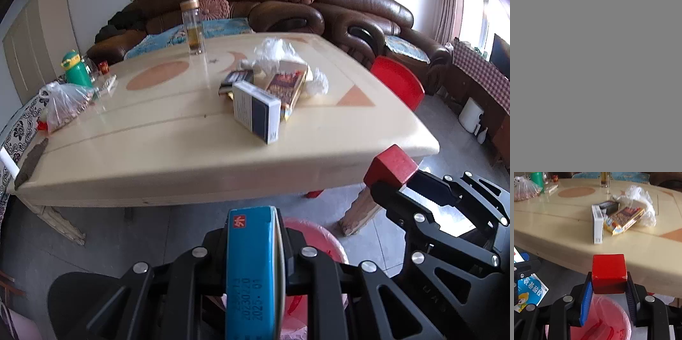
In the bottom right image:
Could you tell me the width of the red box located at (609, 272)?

Something like 3.0 cm.

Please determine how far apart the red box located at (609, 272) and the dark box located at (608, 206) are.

roughly 31.8 cm

